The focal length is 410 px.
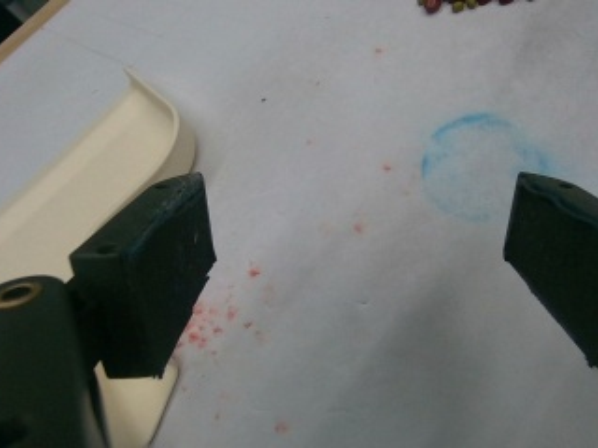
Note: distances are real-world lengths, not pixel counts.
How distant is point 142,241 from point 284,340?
0.273ft

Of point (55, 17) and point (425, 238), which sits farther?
point (55, 17)

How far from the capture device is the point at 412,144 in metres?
0.166

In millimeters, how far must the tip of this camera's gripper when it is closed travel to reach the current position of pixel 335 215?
58

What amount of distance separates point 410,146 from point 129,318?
0.127 metres

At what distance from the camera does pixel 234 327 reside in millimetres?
159

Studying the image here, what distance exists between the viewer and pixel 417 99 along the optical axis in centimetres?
17.5

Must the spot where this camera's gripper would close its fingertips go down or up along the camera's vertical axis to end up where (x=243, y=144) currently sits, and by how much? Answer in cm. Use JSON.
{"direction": "up", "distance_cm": 3.5}

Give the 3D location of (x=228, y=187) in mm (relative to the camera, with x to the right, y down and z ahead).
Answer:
(-32, -17, 194)

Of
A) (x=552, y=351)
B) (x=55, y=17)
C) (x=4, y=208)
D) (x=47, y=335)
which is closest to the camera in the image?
(x=47, y=335)

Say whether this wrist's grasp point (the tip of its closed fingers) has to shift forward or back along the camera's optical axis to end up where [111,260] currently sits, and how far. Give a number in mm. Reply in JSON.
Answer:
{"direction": "back", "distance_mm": 33}

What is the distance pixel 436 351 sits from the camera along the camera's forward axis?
0.413 feet

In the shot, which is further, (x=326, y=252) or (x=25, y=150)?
(x=25, y=150)

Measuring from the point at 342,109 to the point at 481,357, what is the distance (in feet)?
0.404

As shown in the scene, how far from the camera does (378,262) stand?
14.8 cm

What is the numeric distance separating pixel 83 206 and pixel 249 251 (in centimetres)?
11.0

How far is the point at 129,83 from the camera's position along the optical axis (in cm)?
25.4

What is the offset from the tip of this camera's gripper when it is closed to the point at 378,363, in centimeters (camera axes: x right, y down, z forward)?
(1.1, 5.0, 2.5)

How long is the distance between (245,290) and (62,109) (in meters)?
0.210

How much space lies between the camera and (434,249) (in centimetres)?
14.1

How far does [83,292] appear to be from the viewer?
0.252 feet

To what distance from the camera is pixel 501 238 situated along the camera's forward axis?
0.134 meters

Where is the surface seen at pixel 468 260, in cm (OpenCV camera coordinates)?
(5.8, 1.3, 13.5)

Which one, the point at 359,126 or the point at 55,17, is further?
the point at 55,17

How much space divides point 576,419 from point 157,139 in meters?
0.222

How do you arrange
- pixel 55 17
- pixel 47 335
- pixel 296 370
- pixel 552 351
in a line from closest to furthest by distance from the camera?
pixel 47 335, pixel 552 351, pixel 296 370, pixel 55 17

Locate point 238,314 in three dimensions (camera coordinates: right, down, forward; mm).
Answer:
(-23, 35, 161)
